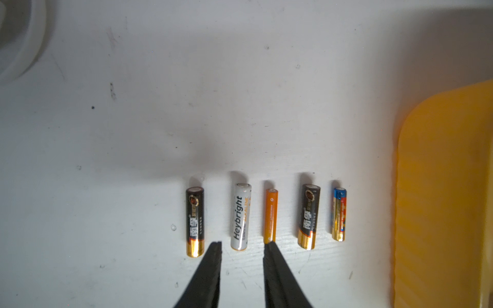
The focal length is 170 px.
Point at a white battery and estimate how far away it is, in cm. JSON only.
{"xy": [240, 216], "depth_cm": 13.3}
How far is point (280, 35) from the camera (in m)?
0.138
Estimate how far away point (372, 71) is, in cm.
14.8
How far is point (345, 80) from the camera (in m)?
0.146
